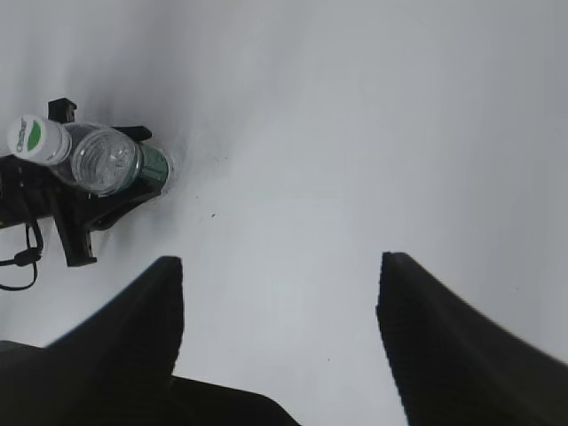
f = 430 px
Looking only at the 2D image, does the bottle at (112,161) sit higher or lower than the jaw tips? The bottle at (112,161) is higher in the 2D image.
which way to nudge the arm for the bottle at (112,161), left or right left
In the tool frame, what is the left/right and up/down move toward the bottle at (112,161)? You'd move 0.135 m to the left and 0.050 m down.
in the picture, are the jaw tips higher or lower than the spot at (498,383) In the picture, the jaw tips appear higher than the spot at (498,383).
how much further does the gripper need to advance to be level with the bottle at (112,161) 0.245 m more.
